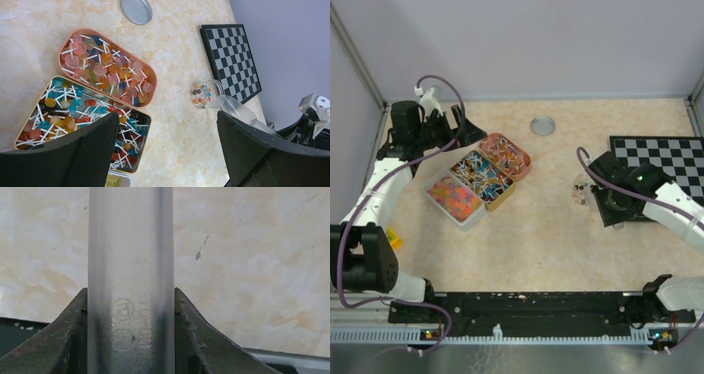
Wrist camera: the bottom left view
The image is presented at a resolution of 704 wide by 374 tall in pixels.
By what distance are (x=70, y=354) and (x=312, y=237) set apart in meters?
0.274

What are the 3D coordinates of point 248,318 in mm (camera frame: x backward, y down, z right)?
(-362, 32, 71)

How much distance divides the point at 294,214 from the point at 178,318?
0.223 m

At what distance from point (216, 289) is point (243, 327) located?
51 millimetres

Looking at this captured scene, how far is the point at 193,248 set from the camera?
31.1cm

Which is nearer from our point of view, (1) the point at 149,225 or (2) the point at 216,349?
(2) the point at 216,349

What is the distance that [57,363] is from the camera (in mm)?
81

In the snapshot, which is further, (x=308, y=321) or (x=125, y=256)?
(x=308, y=321)

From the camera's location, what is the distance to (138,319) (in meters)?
0.113

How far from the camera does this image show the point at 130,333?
0.372ft

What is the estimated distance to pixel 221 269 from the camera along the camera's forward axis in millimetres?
327

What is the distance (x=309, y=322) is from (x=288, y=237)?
3.82 inches

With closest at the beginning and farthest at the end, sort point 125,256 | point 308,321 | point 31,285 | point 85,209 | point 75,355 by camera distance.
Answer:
point 75,355, point 125,256, point 85,209, point 31,285, point 308,321

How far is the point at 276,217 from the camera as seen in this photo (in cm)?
30.6

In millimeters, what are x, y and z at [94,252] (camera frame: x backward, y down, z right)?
(-115, -8, -20)

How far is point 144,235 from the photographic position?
113 millimetres

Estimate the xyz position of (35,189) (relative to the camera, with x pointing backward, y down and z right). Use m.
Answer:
(-0.263, -0.061, -0.086)

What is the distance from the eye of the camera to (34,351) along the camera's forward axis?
0.087 metres

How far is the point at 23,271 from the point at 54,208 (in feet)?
0.190

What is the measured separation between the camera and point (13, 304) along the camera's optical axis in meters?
0.315

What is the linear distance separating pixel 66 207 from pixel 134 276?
17.9 cm

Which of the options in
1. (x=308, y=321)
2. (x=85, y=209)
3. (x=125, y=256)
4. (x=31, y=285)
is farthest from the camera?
(x=308, y=321)
